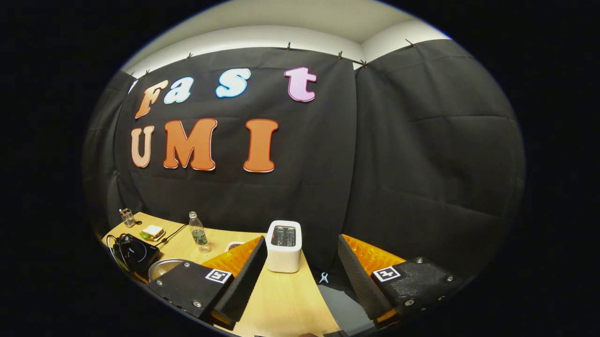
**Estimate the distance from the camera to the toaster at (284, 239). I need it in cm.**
roughly 44.3 cm

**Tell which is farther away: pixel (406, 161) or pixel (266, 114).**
pixel (266, 114)

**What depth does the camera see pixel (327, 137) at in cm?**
roughly 80.3 cm

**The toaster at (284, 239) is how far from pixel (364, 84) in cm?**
roughly 117.1 cm

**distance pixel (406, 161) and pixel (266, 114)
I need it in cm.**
roughly 73.7 cm

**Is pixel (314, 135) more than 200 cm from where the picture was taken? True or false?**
false

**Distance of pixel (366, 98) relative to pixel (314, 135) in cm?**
roughly 50.2 cm

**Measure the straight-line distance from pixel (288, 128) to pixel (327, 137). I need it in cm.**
roughly 22.0 cm

